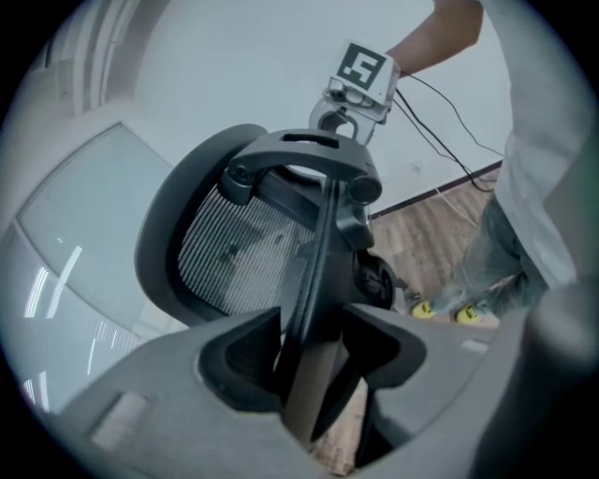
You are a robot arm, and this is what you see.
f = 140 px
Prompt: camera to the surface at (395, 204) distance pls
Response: about 106.0cm

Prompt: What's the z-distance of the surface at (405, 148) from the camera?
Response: about 72.2cm

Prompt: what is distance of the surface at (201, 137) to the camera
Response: about 80.8cm

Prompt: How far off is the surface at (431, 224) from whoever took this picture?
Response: about 84.6cm

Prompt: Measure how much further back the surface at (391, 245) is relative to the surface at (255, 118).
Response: about 26.2cm

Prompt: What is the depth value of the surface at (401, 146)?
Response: about 72.2cm

